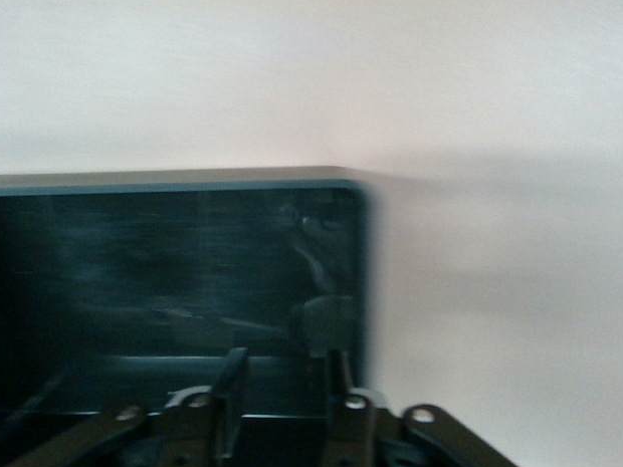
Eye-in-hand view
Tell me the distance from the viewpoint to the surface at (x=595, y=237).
10.8 in.

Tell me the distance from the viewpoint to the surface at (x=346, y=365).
5.9 in.

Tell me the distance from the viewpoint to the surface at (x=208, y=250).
10.7 in.

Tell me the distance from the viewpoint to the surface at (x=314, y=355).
11.6 in.

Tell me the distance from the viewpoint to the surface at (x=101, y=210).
10.5 in.

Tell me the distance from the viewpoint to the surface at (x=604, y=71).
9.5 in.

